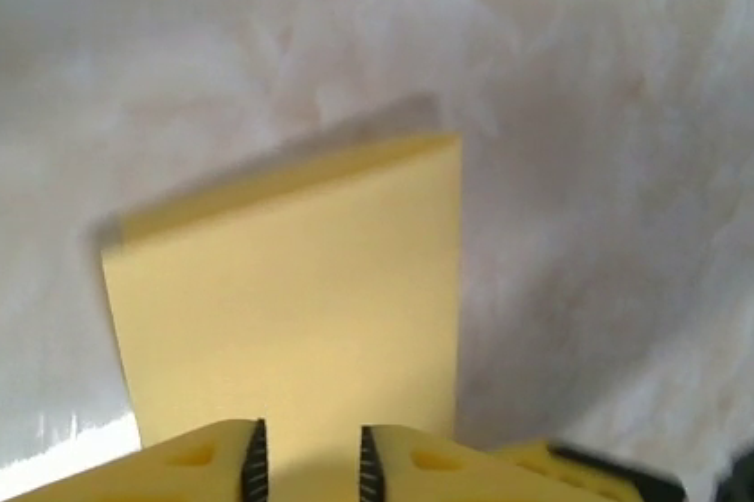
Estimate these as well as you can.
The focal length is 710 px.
Range to the paper located at (287, 283)?
Options: 0.407 m | 0.174 m | 0.266 m
=> 0.174 m
For alignment with the paper located at (287, 283), what lateral step should the arm take? [meters]
=> left by 0.007 m
